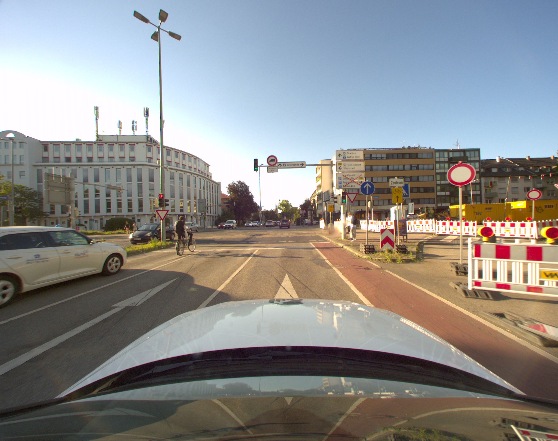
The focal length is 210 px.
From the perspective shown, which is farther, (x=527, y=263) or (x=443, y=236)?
(x=443, y=236)

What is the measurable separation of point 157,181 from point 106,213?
13.4 metres

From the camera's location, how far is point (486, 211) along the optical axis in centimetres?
2668

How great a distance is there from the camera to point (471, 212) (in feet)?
87.2

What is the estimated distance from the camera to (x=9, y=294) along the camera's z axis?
3976mm

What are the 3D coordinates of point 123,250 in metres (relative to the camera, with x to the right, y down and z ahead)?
(-5.05, 0.99, 6.61)

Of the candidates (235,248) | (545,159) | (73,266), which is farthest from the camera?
(545,159)

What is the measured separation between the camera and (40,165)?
4755 cm

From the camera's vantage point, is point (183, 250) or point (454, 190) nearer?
point (183, 250)

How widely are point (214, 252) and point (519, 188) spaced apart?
3013 inches

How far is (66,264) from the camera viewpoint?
16.3ft

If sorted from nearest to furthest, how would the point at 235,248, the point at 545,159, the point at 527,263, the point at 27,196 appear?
the point at 527,263, the point at 235,248, the point at 27,196, the point at 545,159

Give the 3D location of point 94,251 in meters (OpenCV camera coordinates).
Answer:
(-5.10, 0.86, 5.64)

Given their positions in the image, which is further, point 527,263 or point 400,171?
point 400,171

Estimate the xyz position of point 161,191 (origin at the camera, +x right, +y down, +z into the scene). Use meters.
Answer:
(-35.25, -8.04, 60.74)

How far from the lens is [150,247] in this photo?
11.6 meters

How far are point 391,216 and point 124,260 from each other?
2136cm

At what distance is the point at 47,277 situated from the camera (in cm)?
458

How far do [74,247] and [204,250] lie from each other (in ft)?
19.6

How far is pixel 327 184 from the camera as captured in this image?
58.6 metres

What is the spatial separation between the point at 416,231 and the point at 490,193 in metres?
53.4

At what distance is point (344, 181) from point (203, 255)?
1001cm

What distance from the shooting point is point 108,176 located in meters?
49.1
